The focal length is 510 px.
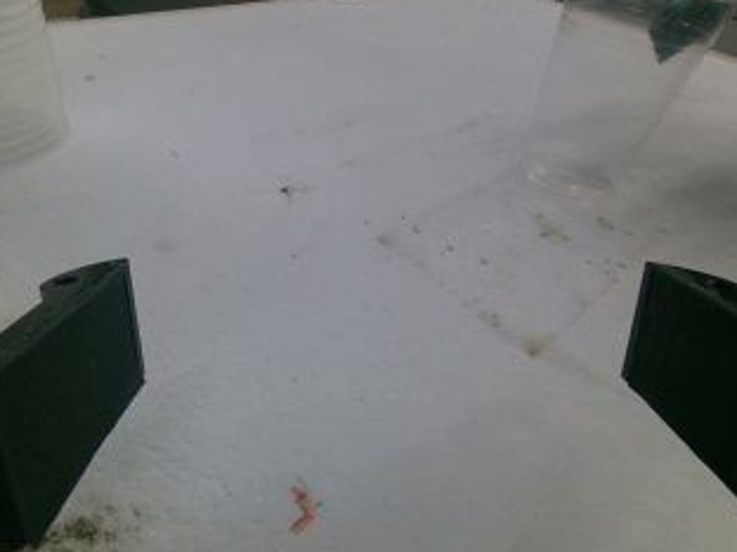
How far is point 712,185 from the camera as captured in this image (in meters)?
0.292

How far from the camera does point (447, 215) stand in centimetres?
22.7

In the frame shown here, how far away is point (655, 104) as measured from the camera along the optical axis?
23.2cm

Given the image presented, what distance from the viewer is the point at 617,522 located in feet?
0.438

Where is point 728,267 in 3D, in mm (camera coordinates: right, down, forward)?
(156, -4, 232)

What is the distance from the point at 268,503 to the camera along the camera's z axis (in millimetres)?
121

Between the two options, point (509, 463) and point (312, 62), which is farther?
point (312, 62)

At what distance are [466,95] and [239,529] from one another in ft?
0.980

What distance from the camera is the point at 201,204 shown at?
8.09 inches

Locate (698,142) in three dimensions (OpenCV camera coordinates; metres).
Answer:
(0.208, -0.085, 0.336)

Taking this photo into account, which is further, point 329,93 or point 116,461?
point 329,93

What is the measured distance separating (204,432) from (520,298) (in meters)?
0.121

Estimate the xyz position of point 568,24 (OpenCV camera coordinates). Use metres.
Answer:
(0.086, -0.110, 0.227)

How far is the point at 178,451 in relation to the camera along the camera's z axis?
127 mm

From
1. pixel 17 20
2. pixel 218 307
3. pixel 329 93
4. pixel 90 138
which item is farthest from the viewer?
pixel 329 93

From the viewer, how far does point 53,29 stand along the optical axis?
12.74 inches

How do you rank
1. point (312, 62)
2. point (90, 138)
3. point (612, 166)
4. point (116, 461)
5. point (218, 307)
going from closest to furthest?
point (116, 461), point (218, 307), point (90, 138), point (612, 166), point (312, 62)

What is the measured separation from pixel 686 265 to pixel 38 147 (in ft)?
0.934

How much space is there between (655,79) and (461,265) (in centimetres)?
11.7

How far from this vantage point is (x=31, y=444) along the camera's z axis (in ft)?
0.196

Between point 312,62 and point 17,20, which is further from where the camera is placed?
point 312,62

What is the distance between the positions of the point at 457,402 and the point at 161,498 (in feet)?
0.276
